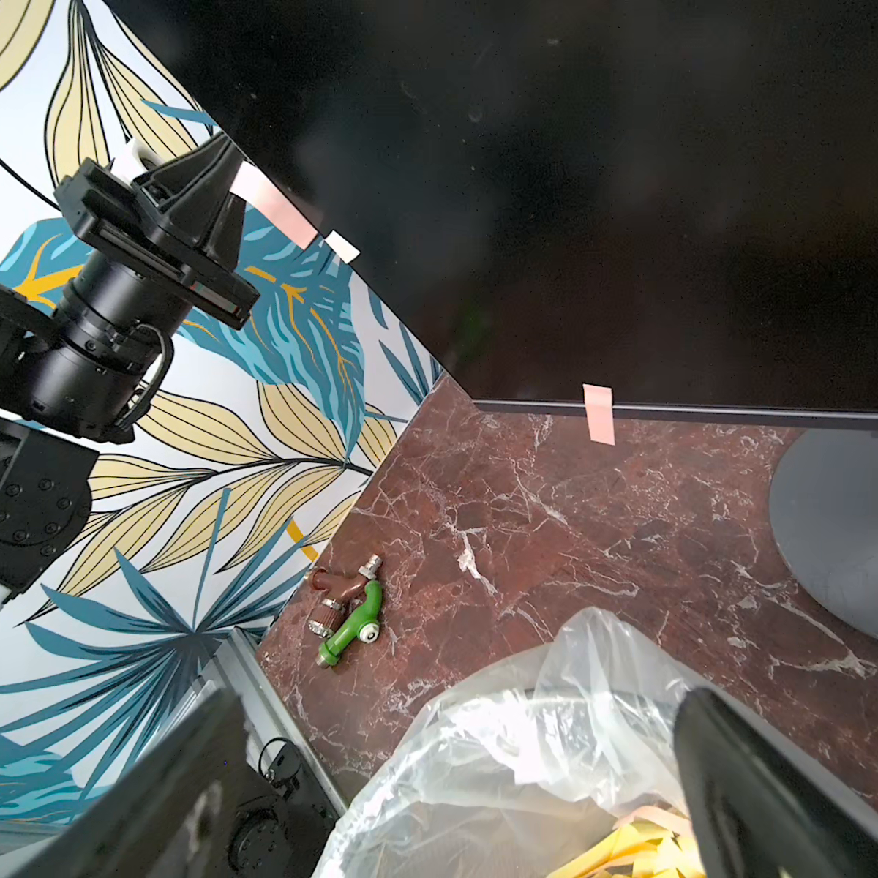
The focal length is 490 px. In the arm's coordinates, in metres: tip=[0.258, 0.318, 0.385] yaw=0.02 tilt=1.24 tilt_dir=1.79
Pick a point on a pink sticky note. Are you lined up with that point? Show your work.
Pink sticky note: pixel (274, 206)
Spot straight below the gripper: (640, 805)
Gap right in the picture: about -0.122 m
Gap up in the picture: about 0.274 m
Picture right, in the arm's axes = (cos(yaw), sin(yaw)) = (cos(0.02), sin(0.02)) = (1.000, 0.020)
Picture up, in the arm's axes = (-sin(yaw), cos(yaw)) = (-0.020, 1.000)
Move = gap right * picture right + gap up * picture up = -0.122 * (1.000, 0.020) + 0.274 * (-0.020, 1.000) = (-0.127, 0.272) m
New position = tip + move = (0.258, 0.318) + (-0.127, 0.272) = (0.131, 0.590) m
Distance to move = sqrt((-0.127)^2 + 0.272^2) = 0.300 m
Lined up (within 0.02 m)? 0.300 >= 0.02, so no
